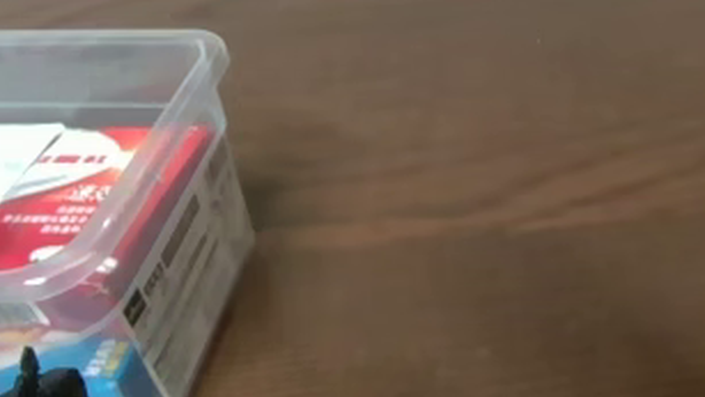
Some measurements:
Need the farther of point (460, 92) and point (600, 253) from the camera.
I think point (460, 92).
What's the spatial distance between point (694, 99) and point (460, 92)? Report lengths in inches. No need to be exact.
That's roughly 5 in.
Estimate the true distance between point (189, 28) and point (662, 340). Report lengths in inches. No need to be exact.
They're about 15 in apart.
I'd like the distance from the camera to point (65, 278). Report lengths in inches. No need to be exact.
I'd estimate 8 in.
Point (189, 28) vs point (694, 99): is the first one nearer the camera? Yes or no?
no
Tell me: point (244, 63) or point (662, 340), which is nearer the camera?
It looks like point (662, 340) is nearer.
